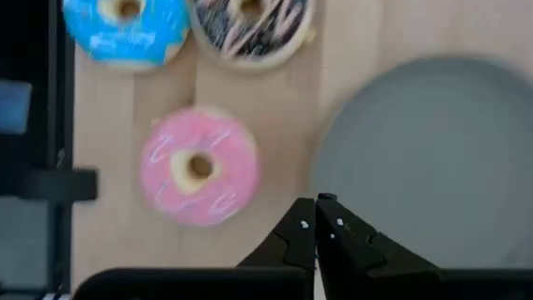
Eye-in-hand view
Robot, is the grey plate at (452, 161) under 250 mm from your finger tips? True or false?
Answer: true
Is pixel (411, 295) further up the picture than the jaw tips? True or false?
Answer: False.
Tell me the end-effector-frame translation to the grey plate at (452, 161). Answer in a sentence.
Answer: The TCP reaches the grey plate at (452, 161) after a tool-frame translation of 119 mm right, 33 mm down and 121 mm forward.
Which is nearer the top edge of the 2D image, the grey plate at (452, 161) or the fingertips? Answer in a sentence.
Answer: The grey plate at (452, 161) is nearer the top of the 2D image than the fingertips.
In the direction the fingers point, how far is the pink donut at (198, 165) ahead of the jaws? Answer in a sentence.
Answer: The forward offset of the pink donut at (198, 165) from the gripper's fingertips along the gripper's pointing direction is 109 mm.
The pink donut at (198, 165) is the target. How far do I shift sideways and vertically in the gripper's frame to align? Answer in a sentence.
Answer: The alignment correction needed for the pink donut at (198, 165) in the gripper's frame is 74 mm left and 31 mm down.
